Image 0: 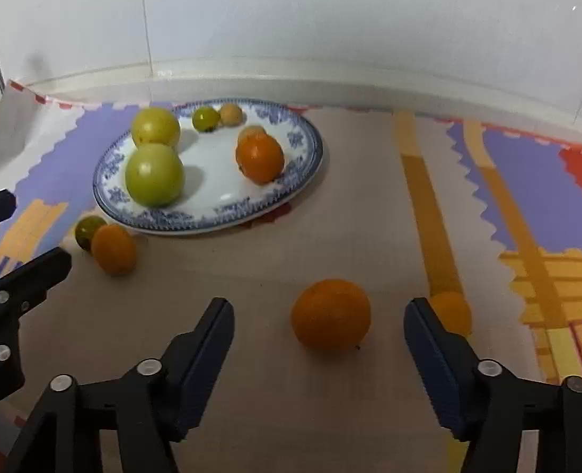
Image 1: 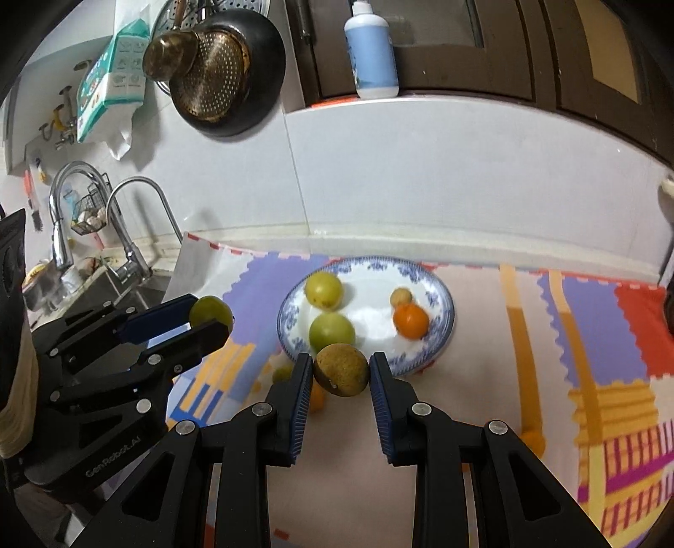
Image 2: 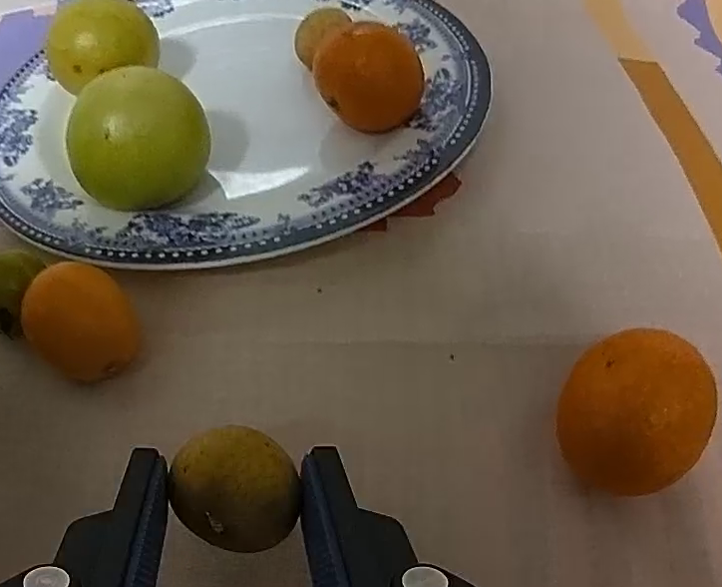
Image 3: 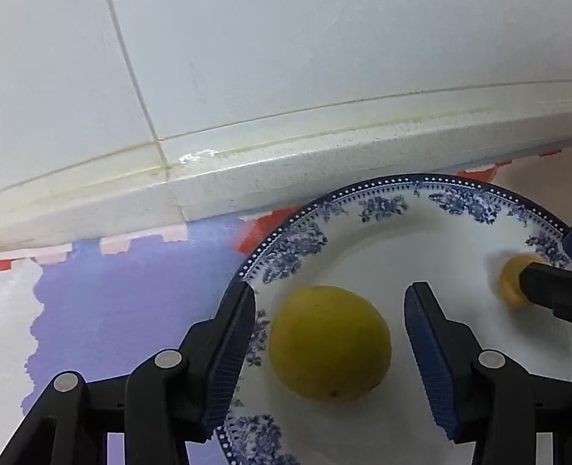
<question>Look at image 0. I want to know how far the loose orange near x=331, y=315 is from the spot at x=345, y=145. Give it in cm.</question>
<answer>20.8</answer>
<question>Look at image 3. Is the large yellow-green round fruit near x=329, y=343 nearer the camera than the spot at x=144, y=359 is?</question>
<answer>Yes.</answer>
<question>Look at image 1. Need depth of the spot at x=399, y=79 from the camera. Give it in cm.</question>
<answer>28.0</answer>
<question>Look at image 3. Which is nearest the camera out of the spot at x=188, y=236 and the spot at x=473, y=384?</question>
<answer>spot at x=473, y=384</answer>
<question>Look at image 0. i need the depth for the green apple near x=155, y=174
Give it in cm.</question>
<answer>22.5</answer>
